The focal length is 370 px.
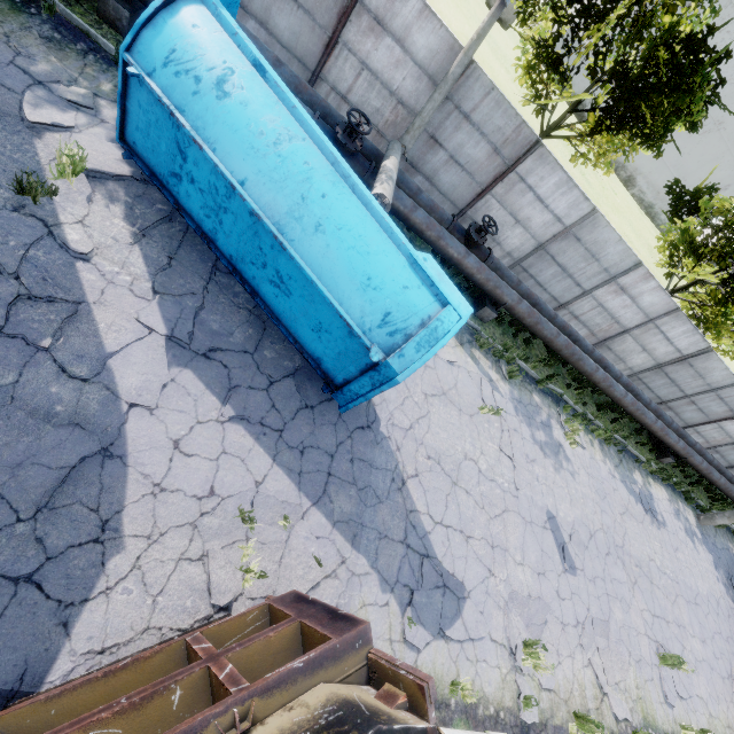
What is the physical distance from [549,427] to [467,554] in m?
6.07

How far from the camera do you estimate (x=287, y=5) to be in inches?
349

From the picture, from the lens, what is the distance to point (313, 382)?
22.4 feet

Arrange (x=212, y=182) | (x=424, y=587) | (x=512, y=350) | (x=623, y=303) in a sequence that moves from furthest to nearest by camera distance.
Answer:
(x=623, y=303) → (x=512, y=350) → (x=424, y=587) → (x=212, y=182)

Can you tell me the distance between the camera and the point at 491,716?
623cm

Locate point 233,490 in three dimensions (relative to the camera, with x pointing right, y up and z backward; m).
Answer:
(-1.90, -1.75, -5.21)

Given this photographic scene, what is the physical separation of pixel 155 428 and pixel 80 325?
167 centimetres

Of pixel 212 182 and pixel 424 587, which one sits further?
pixel 424 587

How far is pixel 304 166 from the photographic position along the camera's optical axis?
4.94 metres

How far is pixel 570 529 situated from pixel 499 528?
321 centimetres

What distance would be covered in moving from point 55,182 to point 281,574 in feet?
21.6

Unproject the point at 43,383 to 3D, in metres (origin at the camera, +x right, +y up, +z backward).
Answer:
(-3.88, -0.20, -4.40)

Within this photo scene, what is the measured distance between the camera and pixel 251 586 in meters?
4.84

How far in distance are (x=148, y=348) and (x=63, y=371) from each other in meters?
1.00

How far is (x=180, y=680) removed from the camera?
2.84 meters

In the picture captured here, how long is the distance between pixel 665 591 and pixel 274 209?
16.1 metres

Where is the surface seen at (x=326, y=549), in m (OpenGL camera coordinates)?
(-0.63, -2.83, -5.67)

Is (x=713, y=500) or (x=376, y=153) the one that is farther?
(x=713, y=500)

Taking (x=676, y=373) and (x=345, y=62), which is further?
(x=676, y=373)

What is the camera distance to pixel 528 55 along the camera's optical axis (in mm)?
13688

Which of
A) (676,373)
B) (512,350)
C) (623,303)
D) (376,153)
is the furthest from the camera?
(676,373)

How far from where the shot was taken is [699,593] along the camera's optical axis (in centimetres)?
1346

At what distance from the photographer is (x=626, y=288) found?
530 inches
